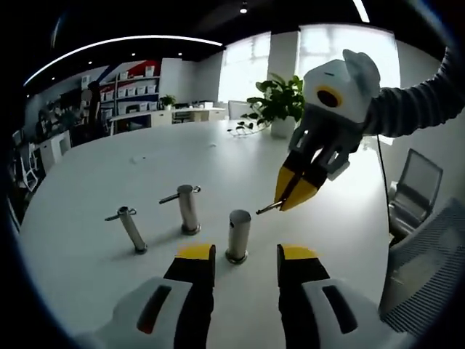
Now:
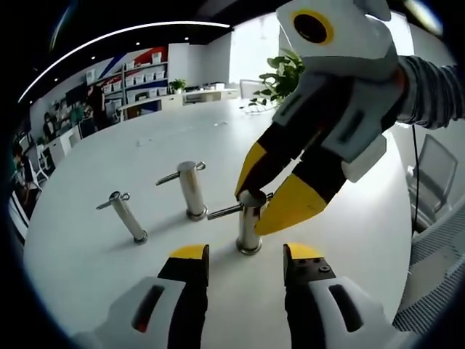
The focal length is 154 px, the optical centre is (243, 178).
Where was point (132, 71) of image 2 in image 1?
[125, 82]
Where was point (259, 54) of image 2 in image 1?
[247, 75]
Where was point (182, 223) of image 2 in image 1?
[178, 237]
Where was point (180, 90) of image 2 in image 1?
[170, 106]
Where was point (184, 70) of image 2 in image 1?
[175, 85]
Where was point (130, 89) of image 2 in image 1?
[121, 101]
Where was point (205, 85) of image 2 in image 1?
[194, 103]
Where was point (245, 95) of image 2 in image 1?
[233, 117]
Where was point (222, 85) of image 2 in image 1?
[211, 104]
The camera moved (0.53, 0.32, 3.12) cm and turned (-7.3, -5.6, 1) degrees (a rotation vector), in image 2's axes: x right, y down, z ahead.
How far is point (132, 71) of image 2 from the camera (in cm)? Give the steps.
In image 1: (125, 82)
Lens distortion: too large to triangulate
Depth ~ 296.0 cm
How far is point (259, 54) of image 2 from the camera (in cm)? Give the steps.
In image 1: (247, 75)
Lens distortion: too large to triangulate
Depth ~ 268.2 cm
